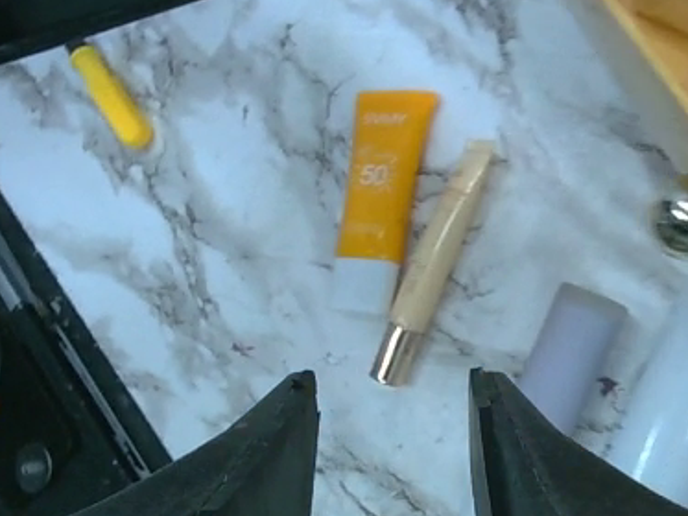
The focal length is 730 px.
<question>Can I get the width of the orange tube at pixel (x=391, y=128)?</question>
<answer>3.2 centimeters.</answer>
<question>What is the length of the orange tube at pixel (x=391, y=128) at its widest or tallest, whichever is longer?</question>
<answer>11.4 centimeters.</answer>
<question>Not the pixel distance, the real one: how far is the cream tube at pixel (x=428, y=269) from the orange tube at pixel (x=391, y=128)?</question>
<answer>7.7 centimeters.</answer>
<question>Range to the cream tube at pixel (x=428, y=269)?</question>
<answer>34.6 centimeters.</answer>
